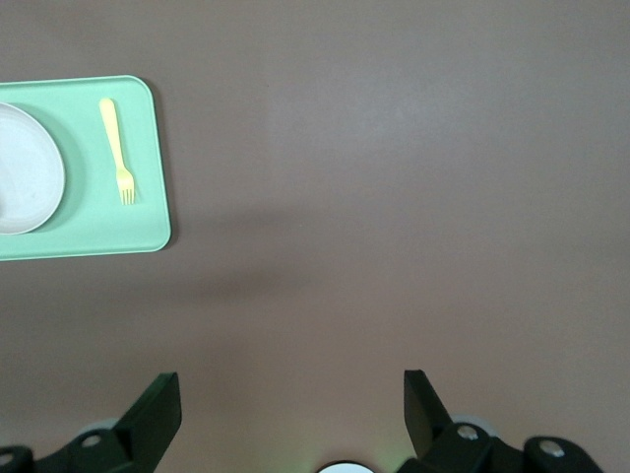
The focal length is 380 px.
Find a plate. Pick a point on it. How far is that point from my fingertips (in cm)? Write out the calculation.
Where the fingertips would meet: pixel (292, 376), depth: about 16.4 cm
Plate: pixel (25, 168), depth: about 58.2 cm
Ahead = object depth - fingertip depth = 58.2 - 16.4 = 41.8 cm
Right of the fingertips: about -44.0 cm
Down from the fingertips: about -16.8 cm
Total distance = sqrt(ahead^2 + right^2 + down^2) = sqrt(41.8^2 + (-44.0)^2 + (-16.8)^2) = 63.0 cm
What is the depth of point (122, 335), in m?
0.642
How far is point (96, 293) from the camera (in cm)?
62.7
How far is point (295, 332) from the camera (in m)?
0.639
